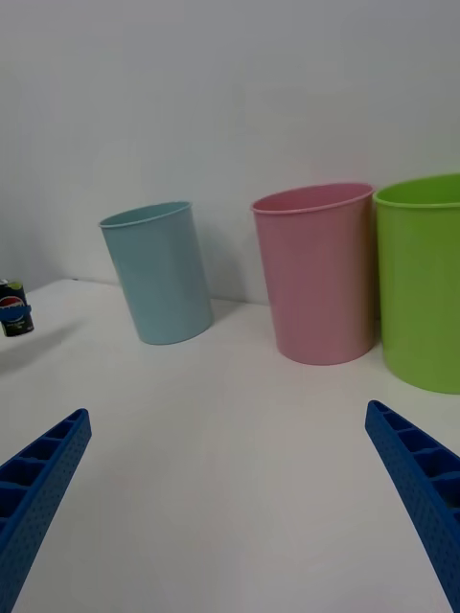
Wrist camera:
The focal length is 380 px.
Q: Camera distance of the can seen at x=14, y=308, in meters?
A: 0.696 meters
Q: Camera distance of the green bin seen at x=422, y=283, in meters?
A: 0.372 meters
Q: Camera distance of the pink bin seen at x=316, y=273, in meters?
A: 0.447 meters
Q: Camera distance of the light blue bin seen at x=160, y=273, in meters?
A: 0.594 meters
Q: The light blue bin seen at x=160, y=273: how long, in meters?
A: 0.261 meters
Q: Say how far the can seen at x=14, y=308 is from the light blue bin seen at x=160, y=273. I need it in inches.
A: 12.3 inches
